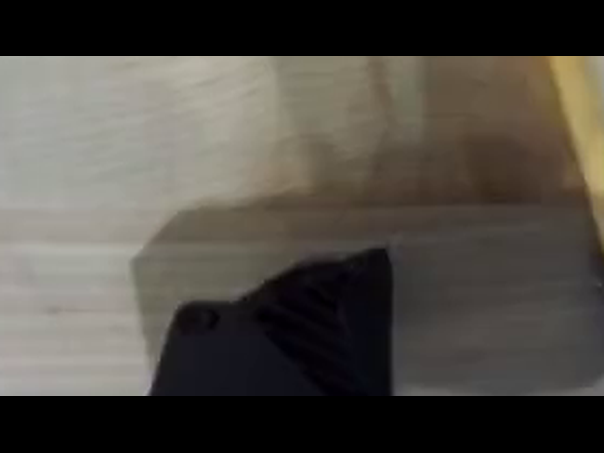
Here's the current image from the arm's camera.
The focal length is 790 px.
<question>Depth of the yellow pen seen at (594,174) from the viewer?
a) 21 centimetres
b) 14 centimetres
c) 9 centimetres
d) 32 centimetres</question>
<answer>a</answer>
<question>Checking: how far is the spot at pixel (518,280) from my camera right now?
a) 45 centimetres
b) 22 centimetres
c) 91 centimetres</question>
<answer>b</answer>
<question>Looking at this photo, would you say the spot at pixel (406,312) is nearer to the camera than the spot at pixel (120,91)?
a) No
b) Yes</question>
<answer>a</answer>
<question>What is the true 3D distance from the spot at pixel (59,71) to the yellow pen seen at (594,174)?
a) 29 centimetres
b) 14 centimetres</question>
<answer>b</answer>
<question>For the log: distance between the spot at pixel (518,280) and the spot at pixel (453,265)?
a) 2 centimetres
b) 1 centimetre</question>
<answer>a</answer>
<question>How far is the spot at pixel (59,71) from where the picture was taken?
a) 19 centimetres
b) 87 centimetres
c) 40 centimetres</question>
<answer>a</answer>
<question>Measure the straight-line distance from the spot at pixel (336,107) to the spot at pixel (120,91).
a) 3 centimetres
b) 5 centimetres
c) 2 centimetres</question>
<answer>b</answer>
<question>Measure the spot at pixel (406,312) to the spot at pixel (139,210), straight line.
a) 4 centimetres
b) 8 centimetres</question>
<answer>b</answer>
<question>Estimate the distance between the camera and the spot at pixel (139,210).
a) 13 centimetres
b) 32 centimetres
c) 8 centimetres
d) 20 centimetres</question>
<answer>d</answer>
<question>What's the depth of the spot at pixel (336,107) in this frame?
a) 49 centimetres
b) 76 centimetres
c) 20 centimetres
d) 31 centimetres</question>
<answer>c</answer>
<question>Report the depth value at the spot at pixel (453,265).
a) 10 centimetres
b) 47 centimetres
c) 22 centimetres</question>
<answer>c</answer>
